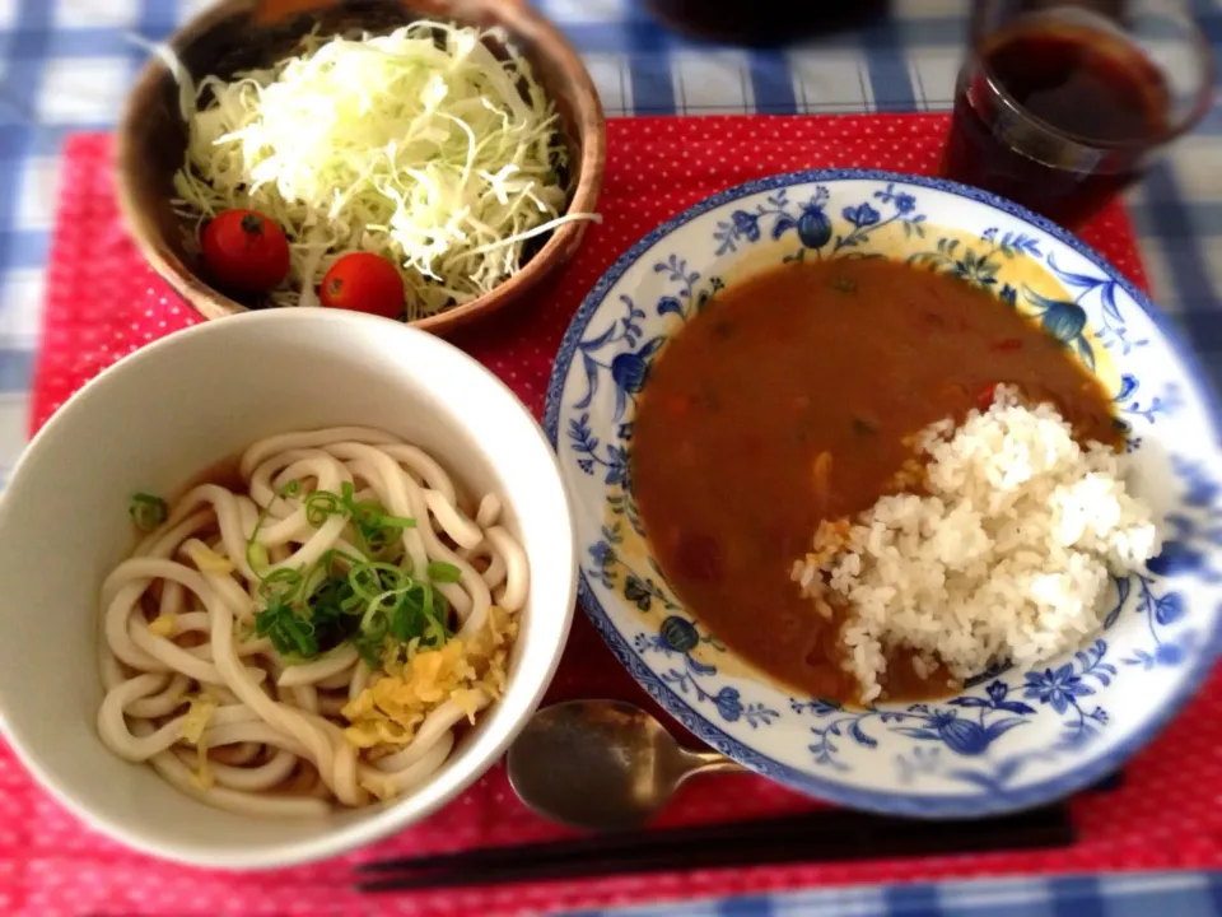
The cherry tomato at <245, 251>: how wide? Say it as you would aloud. twenty-six millimetres
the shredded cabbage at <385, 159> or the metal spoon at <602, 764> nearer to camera the metal spoon
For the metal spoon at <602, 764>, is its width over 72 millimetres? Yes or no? no
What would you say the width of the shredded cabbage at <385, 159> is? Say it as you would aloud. one hundred twenty-eight millimetres
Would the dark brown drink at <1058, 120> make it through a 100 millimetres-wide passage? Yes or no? yes
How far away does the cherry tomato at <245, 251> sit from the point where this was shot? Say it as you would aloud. four hundred forty-four millimetres
